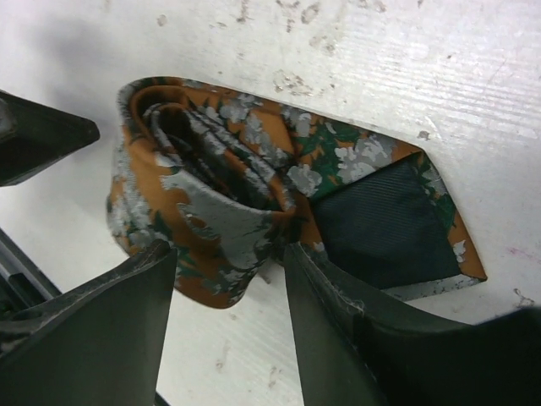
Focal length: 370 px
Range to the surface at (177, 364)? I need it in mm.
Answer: 242 millimetres.
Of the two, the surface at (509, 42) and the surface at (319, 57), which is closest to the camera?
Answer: The surface at (509, 42).
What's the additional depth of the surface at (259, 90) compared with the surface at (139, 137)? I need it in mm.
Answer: 38 millimetres.
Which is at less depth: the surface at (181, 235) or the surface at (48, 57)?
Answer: The surface at (181, 235).
